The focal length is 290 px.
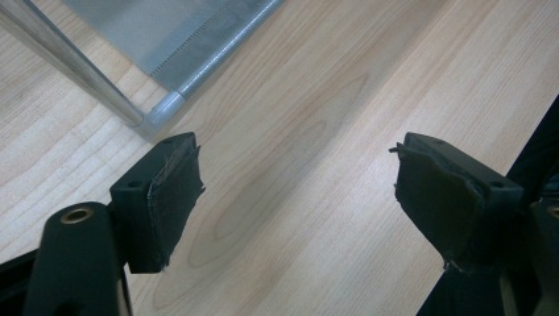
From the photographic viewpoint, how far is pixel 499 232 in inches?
2.74

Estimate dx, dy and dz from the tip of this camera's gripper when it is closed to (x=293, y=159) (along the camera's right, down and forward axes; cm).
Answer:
(0.4, 0.6, 8.2)

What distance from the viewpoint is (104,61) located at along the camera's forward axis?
0.18m

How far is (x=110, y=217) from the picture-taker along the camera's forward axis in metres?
0.07

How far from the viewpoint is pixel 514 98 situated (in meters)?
0.22

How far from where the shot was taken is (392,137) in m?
0.20

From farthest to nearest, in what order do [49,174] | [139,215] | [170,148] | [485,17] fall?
[485,17] → [49,174] → [170,148] → [139,215]

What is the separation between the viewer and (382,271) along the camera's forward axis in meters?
0.18

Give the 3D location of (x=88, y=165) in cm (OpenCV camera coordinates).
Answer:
(-11.6, 0.4, 17.3)

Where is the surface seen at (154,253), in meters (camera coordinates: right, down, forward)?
(-0.033, 0.025, 0.075)

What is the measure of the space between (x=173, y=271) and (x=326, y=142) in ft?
0.41

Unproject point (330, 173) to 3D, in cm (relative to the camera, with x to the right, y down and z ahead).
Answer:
(3.4, 1.0, 19.1)

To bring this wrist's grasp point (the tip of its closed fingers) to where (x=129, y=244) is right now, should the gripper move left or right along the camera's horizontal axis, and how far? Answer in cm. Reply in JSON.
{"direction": "left", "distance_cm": 4.4}

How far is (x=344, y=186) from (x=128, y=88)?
155 mm

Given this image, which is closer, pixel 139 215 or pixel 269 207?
pixel 139 215

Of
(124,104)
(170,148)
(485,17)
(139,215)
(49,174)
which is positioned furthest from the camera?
(485,17)

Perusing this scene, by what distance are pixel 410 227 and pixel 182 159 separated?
0.16m

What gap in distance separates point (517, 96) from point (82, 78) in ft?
0.93

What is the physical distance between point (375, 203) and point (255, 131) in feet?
0.31

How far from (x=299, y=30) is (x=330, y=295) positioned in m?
0.18

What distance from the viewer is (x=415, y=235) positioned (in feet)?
0.63

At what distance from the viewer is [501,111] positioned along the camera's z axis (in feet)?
0.71

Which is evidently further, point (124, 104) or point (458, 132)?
point (458, 132)

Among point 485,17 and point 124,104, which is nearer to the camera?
point 124,104

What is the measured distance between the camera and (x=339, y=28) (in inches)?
8.28

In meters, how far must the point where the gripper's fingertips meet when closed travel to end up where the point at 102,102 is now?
0.08

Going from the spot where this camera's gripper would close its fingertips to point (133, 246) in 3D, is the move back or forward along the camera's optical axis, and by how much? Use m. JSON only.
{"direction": "back", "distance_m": 0.033}
